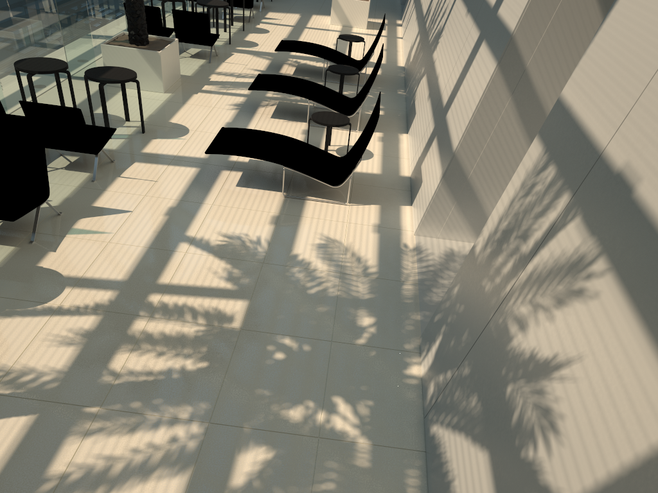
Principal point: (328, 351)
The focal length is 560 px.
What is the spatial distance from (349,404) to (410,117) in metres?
6.85

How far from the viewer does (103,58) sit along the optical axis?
9344 millimetres

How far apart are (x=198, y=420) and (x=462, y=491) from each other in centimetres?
197

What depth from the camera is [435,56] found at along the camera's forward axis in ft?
29.2

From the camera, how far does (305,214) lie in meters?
6.81

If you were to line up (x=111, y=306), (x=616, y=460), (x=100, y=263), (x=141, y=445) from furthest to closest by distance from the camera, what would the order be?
(x=100, y=263) → (x=111, y=306) → (x=141, y=445) → (x=616, y=460)

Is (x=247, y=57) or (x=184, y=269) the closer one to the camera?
(x=184, y=269)

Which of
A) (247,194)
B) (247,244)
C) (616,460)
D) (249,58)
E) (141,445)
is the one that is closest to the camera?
(616,460)

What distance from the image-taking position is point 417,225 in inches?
261

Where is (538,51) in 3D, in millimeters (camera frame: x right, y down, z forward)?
(1991, -2840, 5317)

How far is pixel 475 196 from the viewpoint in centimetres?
629

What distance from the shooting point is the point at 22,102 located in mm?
6328

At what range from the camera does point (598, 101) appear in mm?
3191

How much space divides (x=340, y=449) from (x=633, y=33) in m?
3.09

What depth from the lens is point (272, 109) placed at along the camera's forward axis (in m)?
9.55

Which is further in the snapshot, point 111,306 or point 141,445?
point 111,306

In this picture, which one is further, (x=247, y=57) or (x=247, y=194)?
(x=247, y=57)

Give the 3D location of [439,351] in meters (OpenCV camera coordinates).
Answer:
(0.90, 0.01, 4.53)

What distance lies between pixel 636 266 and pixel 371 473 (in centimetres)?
223

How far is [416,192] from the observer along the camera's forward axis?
7268 millimetres

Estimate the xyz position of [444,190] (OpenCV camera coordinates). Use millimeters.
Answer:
(1293, -1792, 6282)

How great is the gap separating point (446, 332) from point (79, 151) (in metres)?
5.12

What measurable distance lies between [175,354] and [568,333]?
3.13 m
